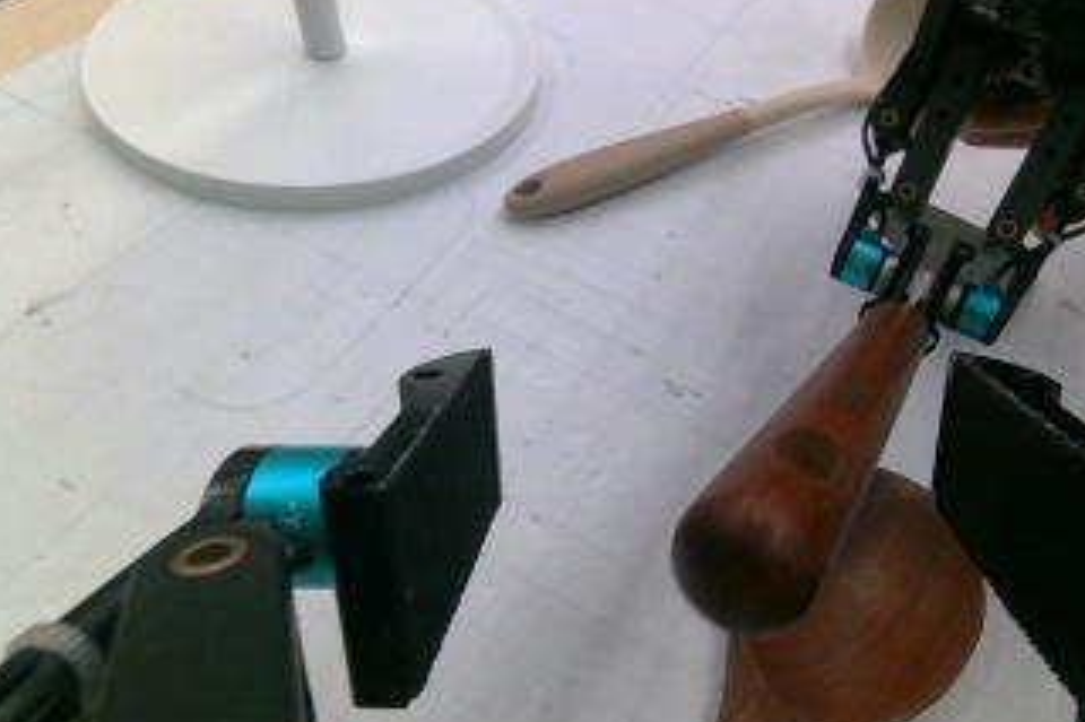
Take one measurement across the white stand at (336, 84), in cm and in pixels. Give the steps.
Actual size ≈ 19.8 cm
Opposite edges: (83, 84), (534, 84)
Size in pixels = 534 − 83 = 451 px
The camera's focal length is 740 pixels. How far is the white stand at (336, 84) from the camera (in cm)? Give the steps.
Distance from the camera = focal length × actual size / size in pixels = 740 × 19.8 / 451 = 32.5 cm
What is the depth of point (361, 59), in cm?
36.0
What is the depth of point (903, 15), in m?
0.425
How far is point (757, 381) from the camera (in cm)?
29.0
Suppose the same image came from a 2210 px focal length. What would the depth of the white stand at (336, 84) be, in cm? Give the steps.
Distance from the camera = focal length × actual size / size in pixels = 2210 × 19.8 / 451 = 97.0 cm
